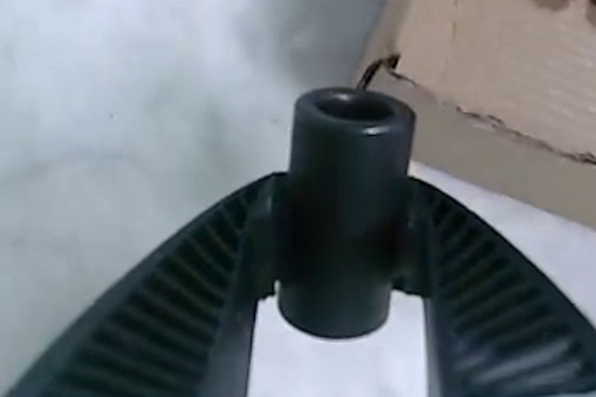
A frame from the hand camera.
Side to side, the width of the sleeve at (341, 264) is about 0.022 m.
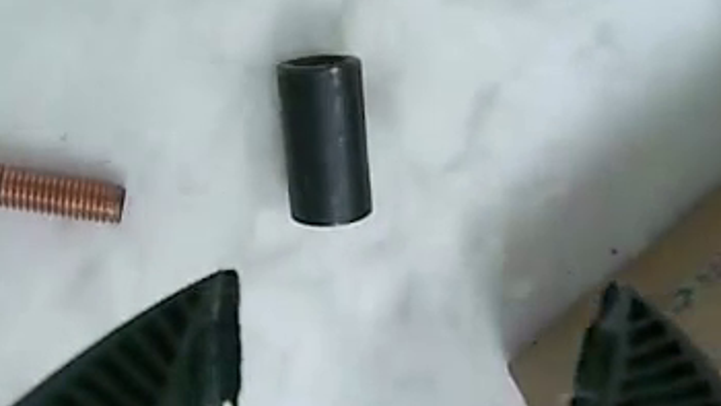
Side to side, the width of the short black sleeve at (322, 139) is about 0.017 m.
